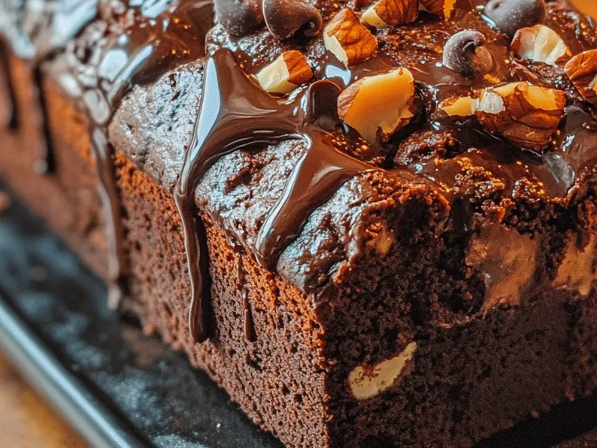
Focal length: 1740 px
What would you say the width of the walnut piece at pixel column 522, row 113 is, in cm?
1.1 cm.
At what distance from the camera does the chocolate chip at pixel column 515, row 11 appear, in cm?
33.6 cm.
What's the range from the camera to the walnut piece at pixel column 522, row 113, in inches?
12.3 in.
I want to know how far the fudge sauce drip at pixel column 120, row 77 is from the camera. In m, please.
0.354 m.
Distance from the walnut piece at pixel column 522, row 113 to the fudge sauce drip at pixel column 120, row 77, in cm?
8.7 cm.
